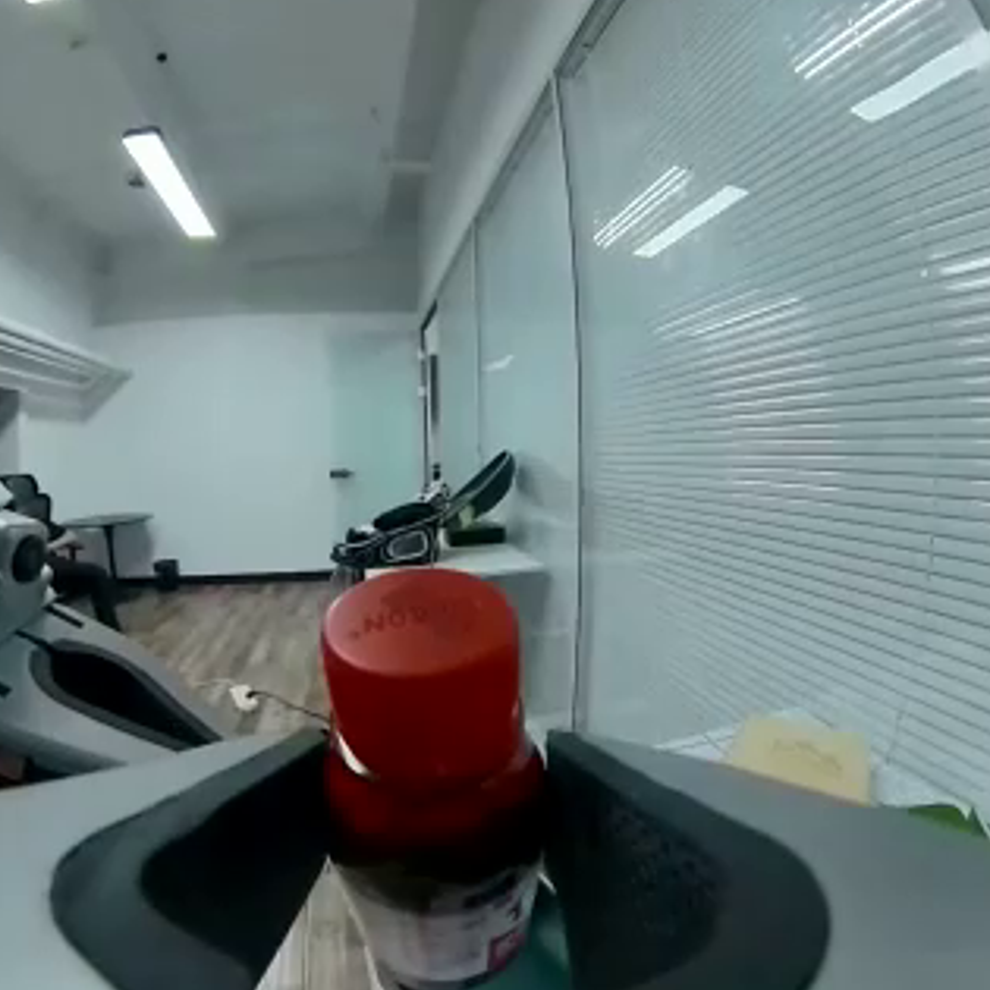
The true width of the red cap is 3.1 cm.
